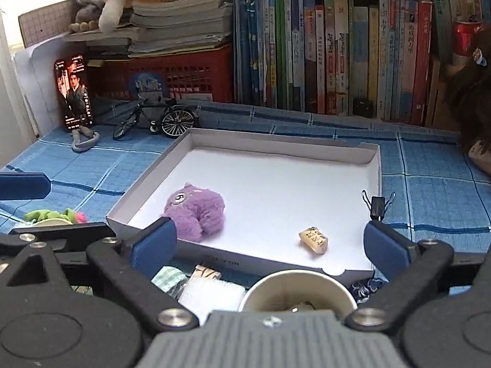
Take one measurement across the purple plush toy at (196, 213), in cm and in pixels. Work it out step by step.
Actual size: about 7.2 cm
Edges: (165, 204), (224, 223)
Apparent size = sqrt((224 - 165)^2 + (223 - 204)^2) = 62 px
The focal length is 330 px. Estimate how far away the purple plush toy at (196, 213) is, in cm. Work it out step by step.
Depth = focal length * actual size / apparent size = 330 * 7.2 / 62 = 38.3 cm
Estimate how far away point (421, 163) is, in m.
0.47
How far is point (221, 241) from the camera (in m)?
0.36
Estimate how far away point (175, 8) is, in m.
0.55
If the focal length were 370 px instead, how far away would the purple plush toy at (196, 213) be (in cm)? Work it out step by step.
Depth = focal length * actual size / apparent size = 370 * 7.2 / 62 = 43.0 cm
